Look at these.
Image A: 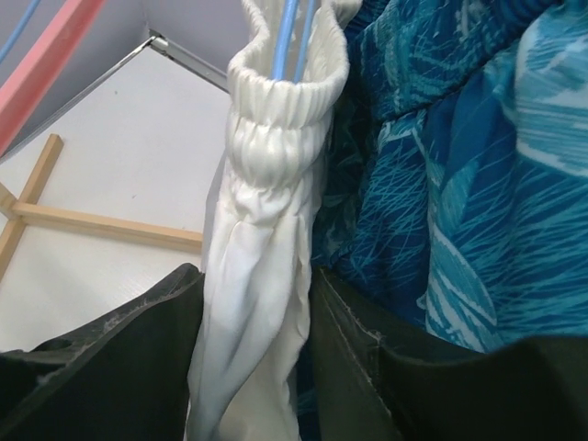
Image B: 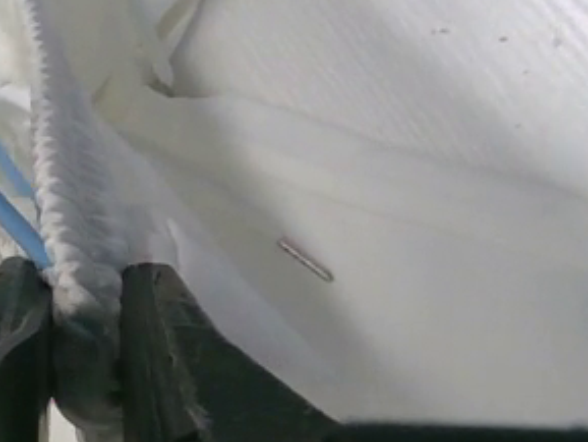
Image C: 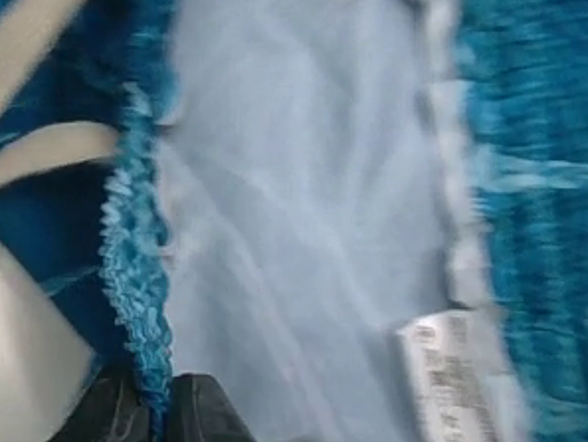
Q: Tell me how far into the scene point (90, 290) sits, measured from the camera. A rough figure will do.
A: 181 mm
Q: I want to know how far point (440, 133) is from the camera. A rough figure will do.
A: 202 mm
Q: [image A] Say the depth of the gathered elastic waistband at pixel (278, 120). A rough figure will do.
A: 98 mm
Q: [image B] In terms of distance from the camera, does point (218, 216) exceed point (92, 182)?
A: yes
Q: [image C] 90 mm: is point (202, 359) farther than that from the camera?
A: yes
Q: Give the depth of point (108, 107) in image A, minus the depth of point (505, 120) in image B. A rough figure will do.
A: 347 mm
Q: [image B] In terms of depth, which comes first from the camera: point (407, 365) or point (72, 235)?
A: point (72, 235)
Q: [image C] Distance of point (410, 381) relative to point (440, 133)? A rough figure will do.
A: 57 mm
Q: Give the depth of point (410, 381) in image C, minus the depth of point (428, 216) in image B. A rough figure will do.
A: -90 mm
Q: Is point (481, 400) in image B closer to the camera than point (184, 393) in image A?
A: no
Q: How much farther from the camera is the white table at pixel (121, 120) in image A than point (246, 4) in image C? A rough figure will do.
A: 426 mm
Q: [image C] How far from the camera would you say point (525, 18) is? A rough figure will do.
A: 199 mm
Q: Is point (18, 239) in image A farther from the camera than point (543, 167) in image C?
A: yes
